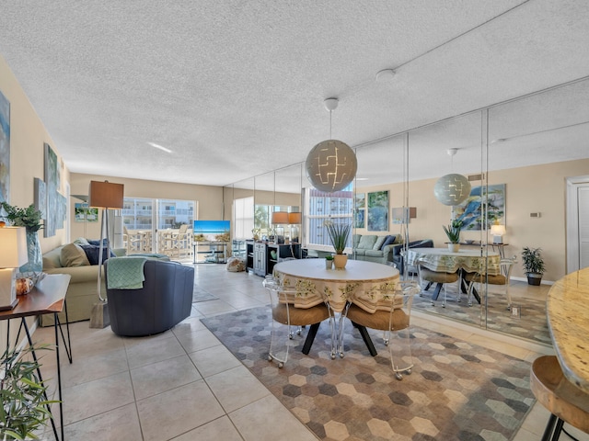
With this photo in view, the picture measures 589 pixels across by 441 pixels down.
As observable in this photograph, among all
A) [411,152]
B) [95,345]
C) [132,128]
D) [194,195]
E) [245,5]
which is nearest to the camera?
[245,5]

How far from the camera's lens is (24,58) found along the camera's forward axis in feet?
6.87

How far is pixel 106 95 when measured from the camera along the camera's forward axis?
2682 millimetres

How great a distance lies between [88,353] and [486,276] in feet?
13.7

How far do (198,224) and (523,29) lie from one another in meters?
7.67

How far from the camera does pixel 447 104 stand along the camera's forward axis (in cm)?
288

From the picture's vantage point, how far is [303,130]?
367cm

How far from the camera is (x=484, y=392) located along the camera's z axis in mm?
1971

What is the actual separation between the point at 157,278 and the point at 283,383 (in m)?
1.69

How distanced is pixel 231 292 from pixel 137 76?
3.51m

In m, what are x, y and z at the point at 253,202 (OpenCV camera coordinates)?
(-1.27, -0.56, 8.41)

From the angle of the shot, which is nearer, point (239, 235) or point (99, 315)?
point (99, 315)

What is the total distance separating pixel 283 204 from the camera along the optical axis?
32.5ft

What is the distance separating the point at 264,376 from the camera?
2172 mm

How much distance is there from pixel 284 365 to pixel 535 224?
5509 millimetres

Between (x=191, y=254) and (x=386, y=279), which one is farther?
(x=191, y=254)

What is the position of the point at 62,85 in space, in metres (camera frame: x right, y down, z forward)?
(-2.16, -1.25, 2.52)

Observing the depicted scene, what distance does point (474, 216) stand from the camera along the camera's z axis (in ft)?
15.2

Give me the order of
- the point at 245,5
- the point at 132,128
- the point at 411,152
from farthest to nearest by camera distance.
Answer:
the point at 411,152
the point at 132,128
the point at 245,5

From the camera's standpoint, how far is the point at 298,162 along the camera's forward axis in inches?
221

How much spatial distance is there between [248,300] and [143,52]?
134 inches

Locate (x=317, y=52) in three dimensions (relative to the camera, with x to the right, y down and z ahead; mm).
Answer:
(173, -1237, 1993)

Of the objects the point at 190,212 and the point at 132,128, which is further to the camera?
the point at 190,212
